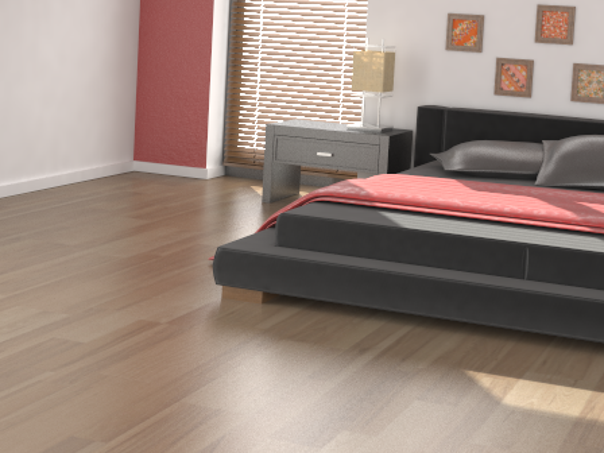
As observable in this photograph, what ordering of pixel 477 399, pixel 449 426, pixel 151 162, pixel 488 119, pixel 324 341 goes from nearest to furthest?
pixel 449 426 < pixel 477 399 < pixel 324 341 < pixel 488 119 < pixel 151 162

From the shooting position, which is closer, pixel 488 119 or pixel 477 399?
pixel 477 399

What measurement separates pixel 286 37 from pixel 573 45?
1.78 metres

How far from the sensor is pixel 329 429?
309 cm

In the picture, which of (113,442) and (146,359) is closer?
(113,442)

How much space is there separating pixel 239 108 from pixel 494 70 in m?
1.69

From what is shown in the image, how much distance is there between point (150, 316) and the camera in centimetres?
408

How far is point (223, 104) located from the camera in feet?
23.9

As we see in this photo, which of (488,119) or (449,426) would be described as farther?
(488,119)

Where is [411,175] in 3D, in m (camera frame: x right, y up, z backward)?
(0.49, 0.22, -5.28)

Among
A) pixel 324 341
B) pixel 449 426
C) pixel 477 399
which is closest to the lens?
pixel 449 426

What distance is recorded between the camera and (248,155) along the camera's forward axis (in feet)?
23.8

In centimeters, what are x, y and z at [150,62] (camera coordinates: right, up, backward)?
(-92, 99, -723)

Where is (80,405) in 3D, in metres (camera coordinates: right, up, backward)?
(-0.57, -0.46, -3.19)

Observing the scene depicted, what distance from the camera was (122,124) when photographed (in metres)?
7.19

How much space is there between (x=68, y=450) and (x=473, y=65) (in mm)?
4005

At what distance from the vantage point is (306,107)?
23.2 ft

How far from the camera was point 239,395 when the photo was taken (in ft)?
10.9

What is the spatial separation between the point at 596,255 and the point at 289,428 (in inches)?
54.4

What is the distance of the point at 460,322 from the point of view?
13.7 feet

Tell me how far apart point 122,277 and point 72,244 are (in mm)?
617

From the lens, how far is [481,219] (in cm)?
438

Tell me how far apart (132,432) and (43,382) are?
1.49 ft
